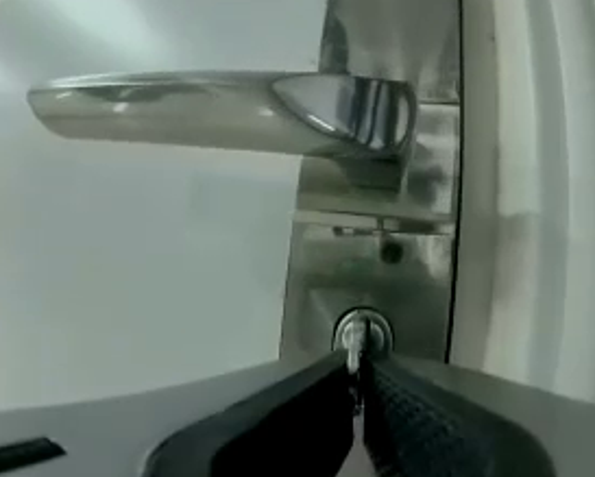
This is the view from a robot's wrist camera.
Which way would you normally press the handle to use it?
Down
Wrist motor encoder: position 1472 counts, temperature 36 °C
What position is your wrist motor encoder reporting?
1472 counts
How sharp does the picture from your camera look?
Slightly soft and blurry
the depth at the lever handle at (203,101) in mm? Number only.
80
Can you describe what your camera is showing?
Dark gripper fingers hold a key at the lock of a pale door, below a shiny metal lever handle.
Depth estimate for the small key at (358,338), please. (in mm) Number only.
123
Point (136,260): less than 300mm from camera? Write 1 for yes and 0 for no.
1
